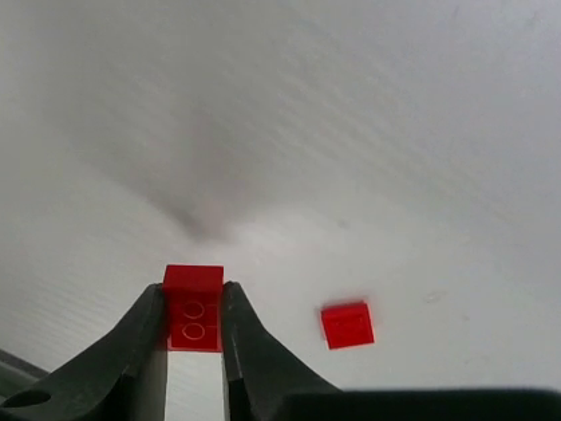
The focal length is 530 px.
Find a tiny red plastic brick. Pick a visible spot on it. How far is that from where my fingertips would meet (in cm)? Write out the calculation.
Where the fingertips would meet: at (197, 295), depth ≈ 14.9 cm
Tiny red plastic brick: at (193, 288), depth ≈ 14.0 cm
Ahead = object depth - fingertip depth = 14.0 - 14.9 = -0.9 cm
Right of the fingertips ≈ -0.1 cm
Down from the fingertips ≈ -0.3 cm
Total distance = √(ahead² + right² + down²) = √((-0.9)² + (-0.1)² + (-0.3)²) = 1.0 cm
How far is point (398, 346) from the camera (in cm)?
19.2
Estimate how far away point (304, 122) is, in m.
0.15
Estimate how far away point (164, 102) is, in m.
0.15
